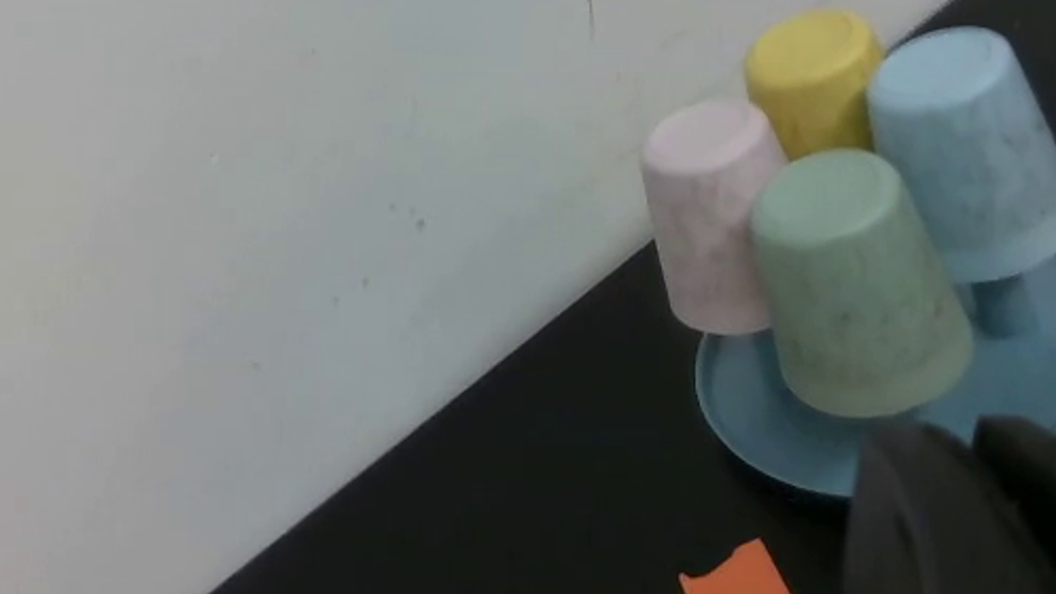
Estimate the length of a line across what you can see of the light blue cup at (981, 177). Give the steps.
Actual size ~ 10.2 cm
Edge pixels: (915, 38), (1026, 270)
Size in pixels = sqrt((1026 - 915)**2 + (270 - 38)**2) = 257 px
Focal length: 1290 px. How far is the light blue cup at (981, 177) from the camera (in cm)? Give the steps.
Depth = focal length * actual size / size in pixels = 1290 * 10.2 / 257 = 51.2 cm
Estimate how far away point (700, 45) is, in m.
0.734
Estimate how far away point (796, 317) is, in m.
0.484
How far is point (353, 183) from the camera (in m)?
0.644
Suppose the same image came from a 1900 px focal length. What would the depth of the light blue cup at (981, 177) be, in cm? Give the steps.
Depth = focal length * actual size / size in pixels = 1900 * 10.2 / 257 = 75.4 cm
